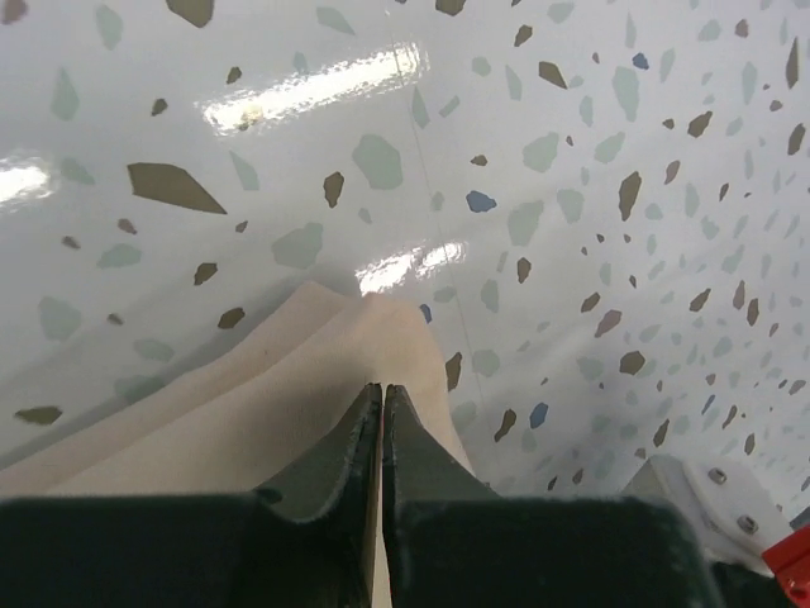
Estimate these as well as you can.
**Question:** Estimate how far the beige cloth @ (241,417) sits to the left or right of the gripper tips.
**Answer:** Taken left-right from the claw, the beige cloth @ (241,417) is located 5.4 cm left.

**Question:** How much does the wrist need to advance for the fingertips to be even with the beige cloth @ (241,417)?
**Answer:** The approach-axis offset between the TCP and the beige cloth @ (241,417) is 0.9 cm.

